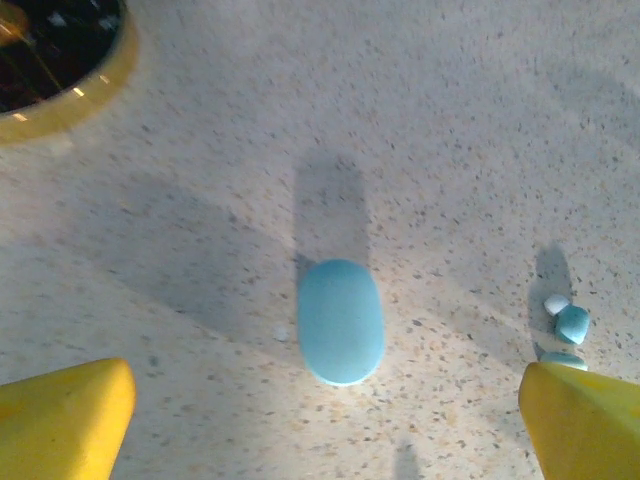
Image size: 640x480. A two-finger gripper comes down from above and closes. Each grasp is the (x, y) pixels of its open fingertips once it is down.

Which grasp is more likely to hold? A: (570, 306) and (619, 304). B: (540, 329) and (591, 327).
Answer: B

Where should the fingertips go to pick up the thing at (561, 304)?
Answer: [[531, 318], [595, 320]]

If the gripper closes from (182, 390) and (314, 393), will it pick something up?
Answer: No

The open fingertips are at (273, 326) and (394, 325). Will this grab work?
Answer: Yes

